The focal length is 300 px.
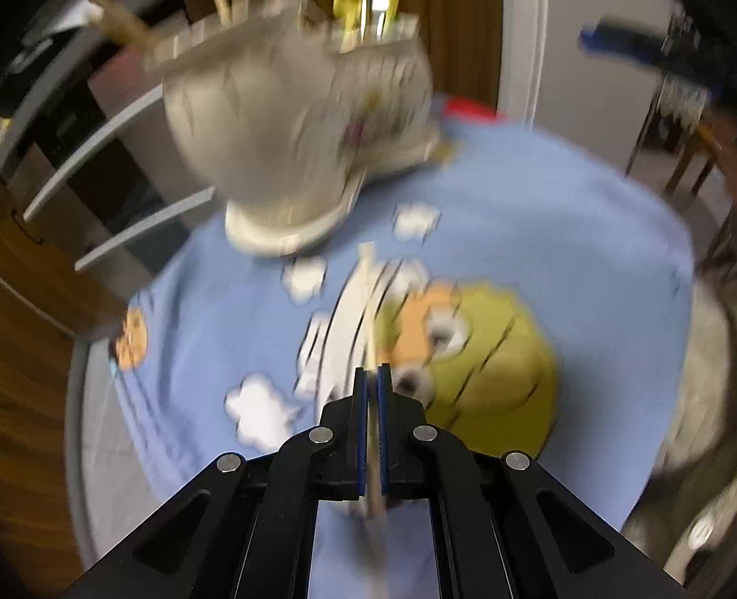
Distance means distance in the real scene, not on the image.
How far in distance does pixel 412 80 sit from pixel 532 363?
17.7 centimetres

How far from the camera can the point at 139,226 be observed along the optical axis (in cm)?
44.6

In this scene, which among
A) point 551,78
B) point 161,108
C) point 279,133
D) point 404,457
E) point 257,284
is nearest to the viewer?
point 404,457

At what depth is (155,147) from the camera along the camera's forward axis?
358 millimetres

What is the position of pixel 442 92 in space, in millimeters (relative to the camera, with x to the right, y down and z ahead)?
(118, -334, 385)

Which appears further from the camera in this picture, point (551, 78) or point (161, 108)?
point (161, 108)

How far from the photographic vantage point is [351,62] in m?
0.13

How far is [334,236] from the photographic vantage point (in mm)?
196

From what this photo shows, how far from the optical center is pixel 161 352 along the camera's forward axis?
6.35 inches

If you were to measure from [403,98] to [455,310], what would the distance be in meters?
0.13

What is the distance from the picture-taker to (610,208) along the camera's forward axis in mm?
174

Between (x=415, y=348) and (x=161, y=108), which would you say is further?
(x=161, y=108)

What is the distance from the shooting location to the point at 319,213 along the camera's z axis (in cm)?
17.6

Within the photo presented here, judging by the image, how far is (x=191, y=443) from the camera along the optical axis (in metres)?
0.14

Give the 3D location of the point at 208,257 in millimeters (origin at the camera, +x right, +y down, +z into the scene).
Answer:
(-122, -32, 202)

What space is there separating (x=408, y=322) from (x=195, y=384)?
13.2cm

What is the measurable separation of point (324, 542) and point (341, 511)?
2.0cm

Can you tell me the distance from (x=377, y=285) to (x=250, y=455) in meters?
0.12

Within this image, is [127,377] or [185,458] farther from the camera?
[127,377]

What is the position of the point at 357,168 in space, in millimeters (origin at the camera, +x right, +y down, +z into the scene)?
(-8, -90, 190)

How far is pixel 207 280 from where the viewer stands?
19.1cm

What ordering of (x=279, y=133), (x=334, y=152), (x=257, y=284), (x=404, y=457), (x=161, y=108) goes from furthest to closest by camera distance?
(x=161, y=108)
(x=257, y=284)
(x=334, y=152)
(x=279, y=133)
(x=404, y=457)

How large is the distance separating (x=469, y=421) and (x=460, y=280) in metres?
0.08
